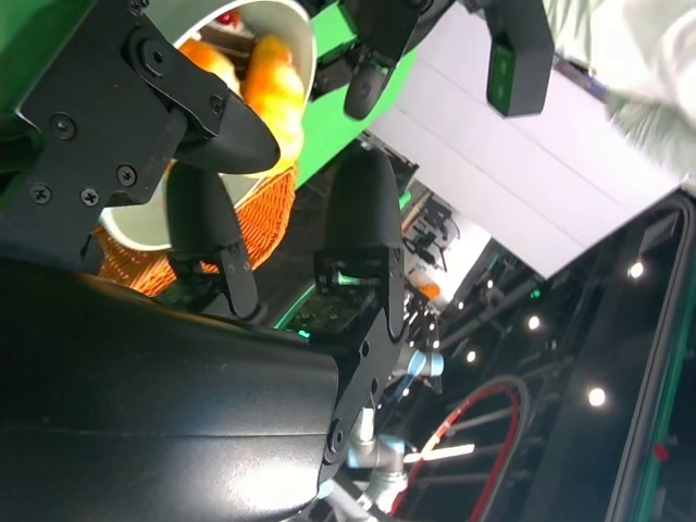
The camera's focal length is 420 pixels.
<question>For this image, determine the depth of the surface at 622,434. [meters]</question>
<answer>around 3.08m</answer>
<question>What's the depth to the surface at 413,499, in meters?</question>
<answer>around 5.44m</answer>
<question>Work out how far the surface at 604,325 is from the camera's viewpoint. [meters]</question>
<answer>around 4.19m</answer>
